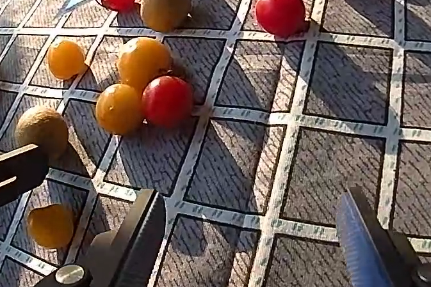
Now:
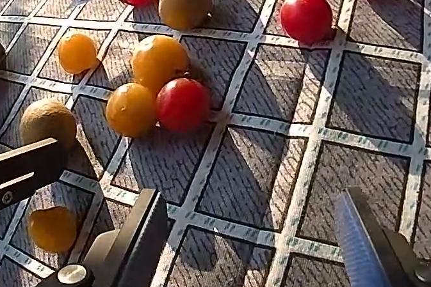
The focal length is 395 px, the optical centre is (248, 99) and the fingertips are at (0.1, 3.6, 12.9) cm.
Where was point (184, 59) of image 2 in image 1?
[166, 59]
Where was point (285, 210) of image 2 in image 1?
[268, 194]
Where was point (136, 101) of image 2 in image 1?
[122, 101]
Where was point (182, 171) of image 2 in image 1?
[169, 164]
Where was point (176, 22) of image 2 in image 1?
[158, 24]
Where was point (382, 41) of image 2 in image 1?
[354, 30]
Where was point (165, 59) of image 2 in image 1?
[149, 60]
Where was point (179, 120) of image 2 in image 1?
[164, 116]
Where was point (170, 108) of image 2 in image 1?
[155, 106]
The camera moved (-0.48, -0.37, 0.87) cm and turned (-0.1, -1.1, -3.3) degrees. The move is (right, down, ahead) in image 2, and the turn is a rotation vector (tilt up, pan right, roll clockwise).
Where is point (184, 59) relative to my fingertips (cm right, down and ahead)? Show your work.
Match in image 1: (166, 59)
Lens distortion: small
Corrected for the turn = (166, 59) rotated by (0.1, 1.1, 3.3) degrees = (176, 54)
Disparity in x = 176 − 184 = -8 px, too small to triangulate
Depth ≈ 16.6 cm
Right of the camera = (x − centre x) × depth / focal length = (184 − 248) × 16.6 / 395 = -2.7 cm
Down from the camera = (y − centre y) × depth / focal length = (59 − 99) × 16.6 / 395 = -1.7 cm
From the fingertips = (right, down, depth) − fingertips = (-2.7, -1.7, 16.6) − (0.1, 3.6, 12.9) = (-2.8, -5.3, 3.7) cm
Between the fingers? no
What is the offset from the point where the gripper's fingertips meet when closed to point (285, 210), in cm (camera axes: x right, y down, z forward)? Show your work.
Match in image 1: (268, 194)
Lens distortion: small
Corrected for the turn = (268, 194) rotated by (0.1, 1.1, 3.3) degrees = (270, 195)
Disparity in x = 270 − 285 = -15 px
Pixels from centre = 270 − 248 = 22 px
Depth = (focal length × move right − pixels from centre × move ahead) / disparity = (395 × (-0.48) − 22 × 0.87) / (-15) = (-189.6 − 19.14) / (-15) = -208.74 / (-15) = 13.9 cm
Right of the camera ≈ 1.3 cm
Down from the camera ≈ 4.1 cm
From the fingertips = (right, down, depth) − fingertips = (1.3, 4.1, 13.9) − (0.1, 3.6, 12.9) = (1.2, 0.5, 1.0) cm
Between the fingers? maybe
